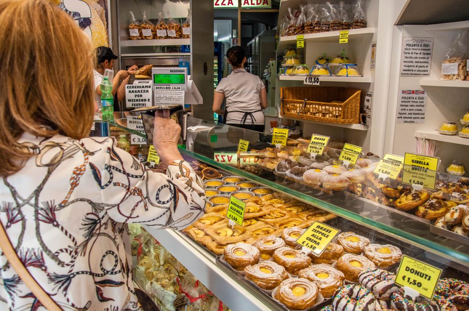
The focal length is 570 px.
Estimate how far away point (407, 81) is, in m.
3.468
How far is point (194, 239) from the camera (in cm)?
261.1
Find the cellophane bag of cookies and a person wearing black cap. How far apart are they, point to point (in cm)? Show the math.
Cellophane bag of cookies: pixel (301, 20), depth ~ 399.0 cm
Person wearing black cap: pixel (241, 94), depth ~ 462.7 cm
Difference in the image plane ~ 61.1 cm
Depth difference = 462.7 - 399.0 = 63.7 cm
Distance = sqrt(difference in the image plane**2 + depth difference**2) = sqrt(61.1**2 + 63.7**2) = 88.3 cm
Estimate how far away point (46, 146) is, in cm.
197.9
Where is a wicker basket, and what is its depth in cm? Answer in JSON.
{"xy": [321, 104], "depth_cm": 376.2}
